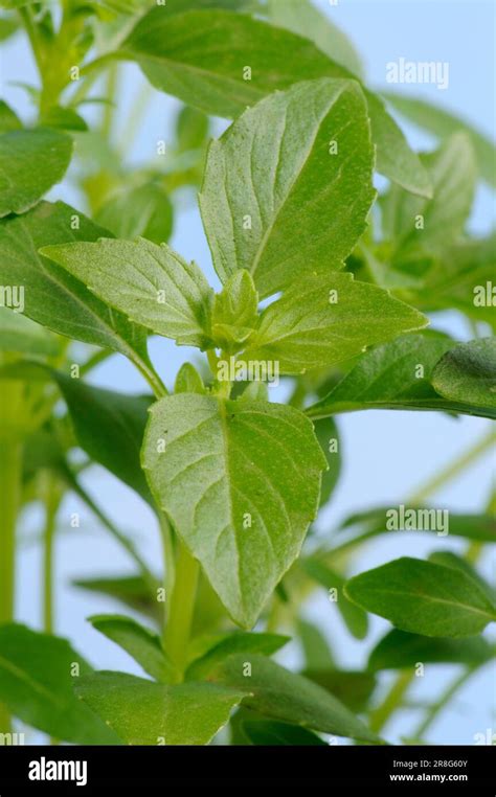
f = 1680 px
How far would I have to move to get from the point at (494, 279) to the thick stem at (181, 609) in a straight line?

3.5 inches

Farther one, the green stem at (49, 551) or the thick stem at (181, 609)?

the green stem

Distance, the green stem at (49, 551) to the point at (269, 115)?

4.9 inches

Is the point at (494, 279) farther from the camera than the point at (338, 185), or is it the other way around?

the point at (494, 279)

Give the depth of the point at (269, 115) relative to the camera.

8.9 inches

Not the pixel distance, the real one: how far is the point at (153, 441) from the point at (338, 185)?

1.9 inches

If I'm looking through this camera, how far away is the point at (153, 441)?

7.9 inches

